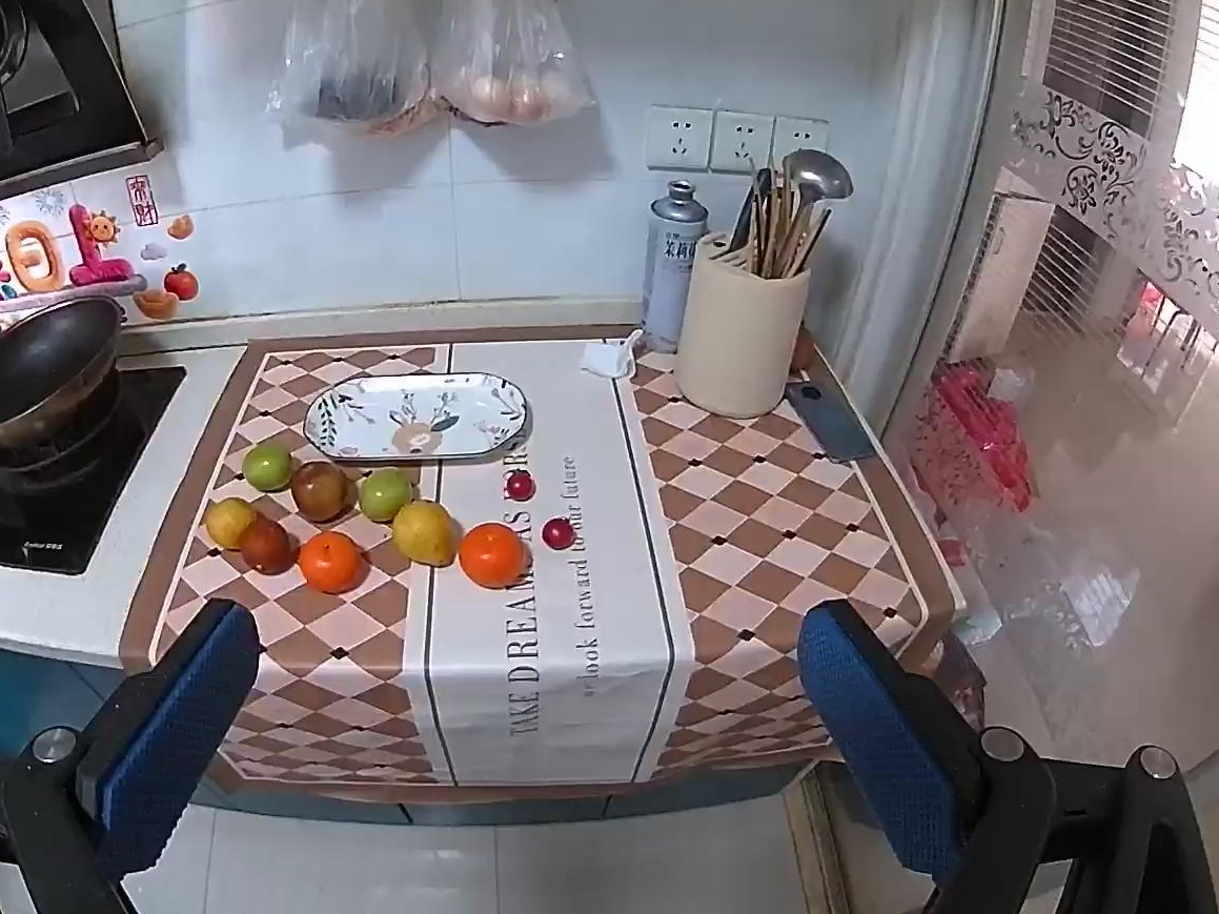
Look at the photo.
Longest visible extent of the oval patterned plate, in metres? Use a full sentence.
Measured end to end, the oval patterned plate is approximately 0.287 meters.
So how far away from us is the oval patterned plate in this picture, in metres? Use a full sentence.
The scene depth at the oval patterned plate is 0.828 meters.
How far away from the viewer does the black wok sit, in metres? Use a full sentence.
The camera is separated from the black wok by 0.777 meters.
